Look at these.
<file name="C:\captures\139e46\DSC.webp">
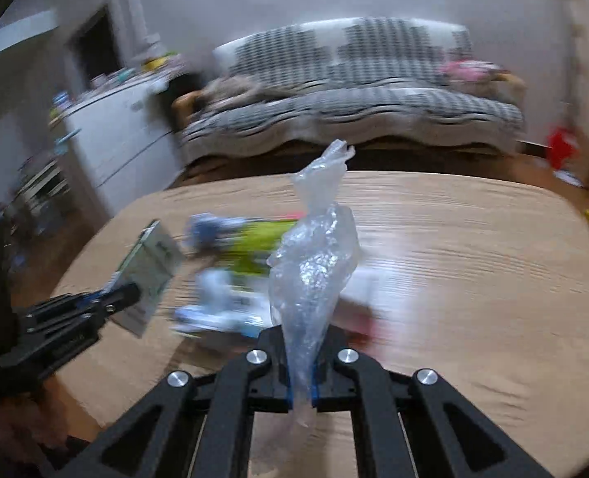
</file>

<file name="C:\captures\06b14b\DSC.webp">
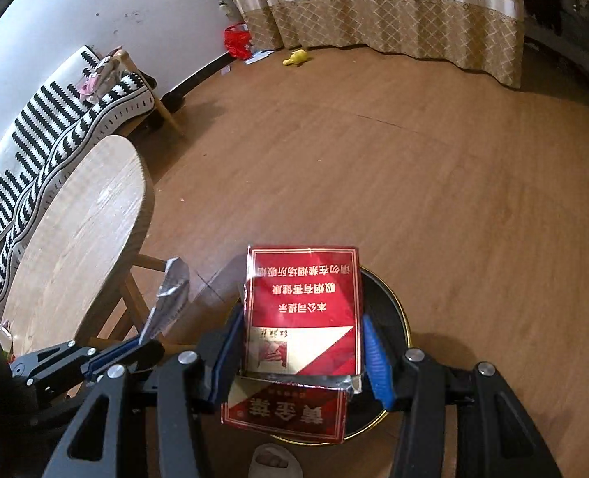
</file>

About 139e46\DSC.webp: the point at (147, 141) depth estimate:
137.6 centimetres.
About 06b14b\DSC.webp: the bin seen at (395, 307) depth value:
26.7 centimetres.
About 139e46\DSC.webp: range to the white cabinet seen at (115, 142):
112.0 centimetres.
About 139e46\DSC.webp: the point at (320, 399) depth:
6.8 centimetres.
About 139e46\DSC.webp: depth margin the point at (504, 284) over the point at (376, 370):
15.6 centimetres.
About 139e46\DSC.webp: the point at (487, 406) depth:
13.9 centimetres.
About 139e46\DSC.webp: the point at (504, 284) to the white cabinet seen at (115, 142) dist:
169.5 centimetres.
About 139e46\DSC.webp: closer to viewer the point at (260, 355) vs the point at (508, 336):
The point at (260, 355).
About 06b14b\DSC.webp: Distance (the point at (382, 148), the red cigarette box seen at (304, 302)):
75.3 centimetres.
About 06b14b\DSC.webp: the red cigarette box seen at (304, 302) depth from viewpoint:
10.6 centimetres.
